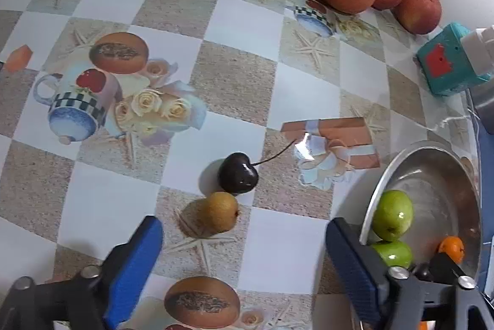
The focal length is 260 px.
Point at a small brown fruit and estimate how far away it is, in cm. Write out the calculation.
Location: (221, 209)
Edges: (216, 232), (224, 192)
Apparent span = √((224 − 216)² + (232 − 192)²) = 41 px
Real span ≈ 2.6 cm
Distance = focal length × real span / apparent span = 260 × 2.6 / 41 = 16.5 cm
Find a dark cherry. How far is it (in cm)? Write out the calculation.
Location: (238, 176)
Edges: (226, 157), (246, 192)
Apparent span = √((246 − 226)² + (192 − 157)²) = 40 px
Real span ≈ 2.6 cm
Distance = focal length × real span / apparent span = 260 × 2.6 / 40 = 16.9 cm
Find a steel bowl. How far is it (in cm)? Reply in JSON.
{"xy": [426, 170], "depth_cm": 23.1}
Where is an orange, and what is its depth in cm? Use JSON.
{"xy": [452, 245], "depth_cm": 20.2}
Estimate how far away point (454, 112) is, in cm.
29.2
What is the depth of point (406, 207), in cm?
17.7
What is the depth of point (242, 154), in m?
0.18
